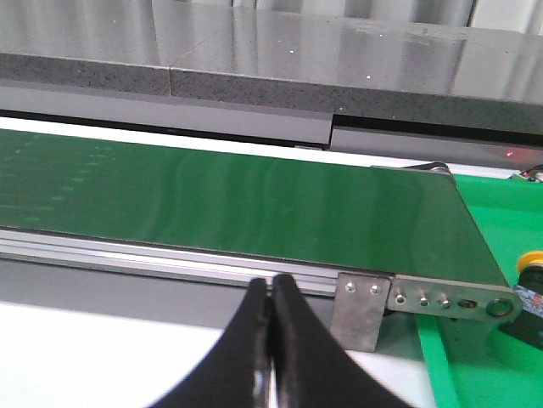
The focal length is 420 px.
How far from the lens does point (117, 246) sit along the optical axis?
28.4 centimetres

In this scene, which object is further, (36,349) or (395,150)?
(395,150)

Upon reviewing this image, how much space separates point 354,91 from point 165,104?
0.261 m

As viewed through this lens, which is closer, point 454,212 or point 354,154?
point 454,212

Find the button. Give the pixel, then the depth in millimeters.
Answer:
[531,270], 346 millimeters

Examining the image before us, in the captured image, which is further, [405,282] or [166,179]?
[166,179]

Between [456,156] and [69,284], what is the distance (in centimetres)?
50.3

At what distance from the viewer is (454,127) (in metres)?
0.569

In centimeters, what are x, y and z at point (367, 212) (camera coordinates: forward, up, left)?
(33.2, -1.5, -7.9)

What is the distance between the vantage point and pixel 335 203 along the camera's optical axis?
341 mm

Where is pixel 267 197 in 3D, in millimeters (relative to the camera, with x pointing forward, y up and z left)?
(343, -3, 1)

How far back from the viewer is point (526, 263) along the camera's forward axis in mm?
362

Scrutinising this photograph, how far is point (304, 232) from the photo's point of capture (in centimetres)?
30.5

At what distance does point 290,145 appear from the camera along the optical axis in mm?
608

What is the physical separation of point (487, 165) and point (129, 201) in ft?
1.607

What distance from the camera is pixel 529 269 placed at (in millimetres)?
348

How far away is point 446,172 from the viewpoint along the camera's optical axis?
15.75 inches

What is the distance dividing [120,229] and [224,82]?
1.025 feet
